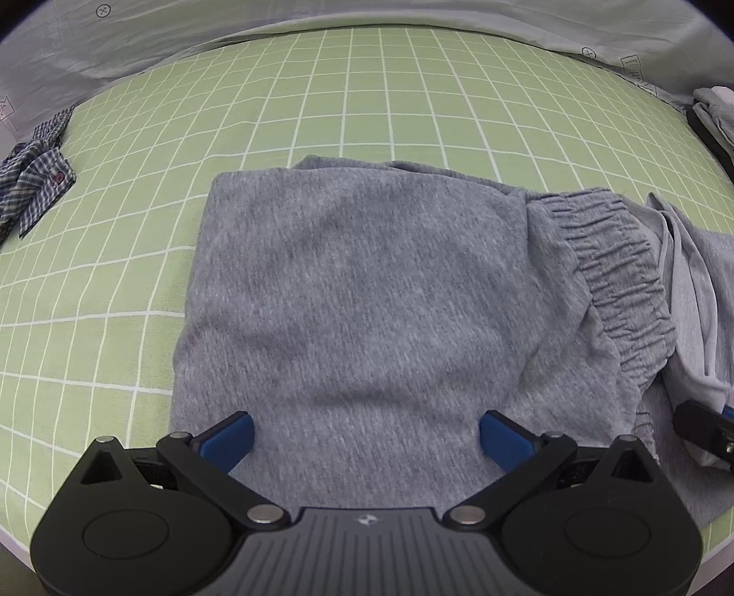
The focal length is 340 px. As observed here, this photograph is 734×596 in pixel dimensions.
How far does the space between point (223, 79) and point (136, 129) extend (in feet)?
0.57

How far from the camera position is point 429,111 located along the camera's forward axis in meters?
0.36

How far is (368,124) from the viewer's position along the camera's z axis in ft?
1.15

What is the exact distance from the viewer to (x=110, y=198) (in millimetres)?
332

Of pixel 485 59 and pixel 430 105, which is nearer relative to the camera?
pixel 430 105

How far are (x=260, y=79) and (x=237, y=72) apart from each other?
81mm

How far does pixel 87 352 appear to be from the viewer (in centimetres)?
25.0

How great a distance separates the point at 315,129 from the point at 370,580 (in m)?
0.42

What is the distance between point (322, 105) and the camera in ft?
1.22

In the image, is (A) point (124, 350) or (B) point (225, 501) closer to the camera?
(B) point (225, 501)

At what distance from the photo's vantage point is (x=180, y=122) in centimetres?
38.8

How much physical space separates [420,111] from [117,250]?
396mm

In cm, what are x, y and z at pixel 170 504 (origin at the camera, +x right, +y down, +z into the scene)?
(-4.1, 3.6, 5.6)

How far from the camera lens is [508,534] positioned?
51mm

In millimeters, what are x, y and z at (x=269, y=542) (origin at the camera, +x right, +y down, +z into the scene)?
(-17, 38, 52)

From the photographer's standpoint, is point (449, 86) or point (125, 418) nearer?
point (125, 418)

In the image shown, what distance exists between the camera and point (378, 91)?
383 millimetres
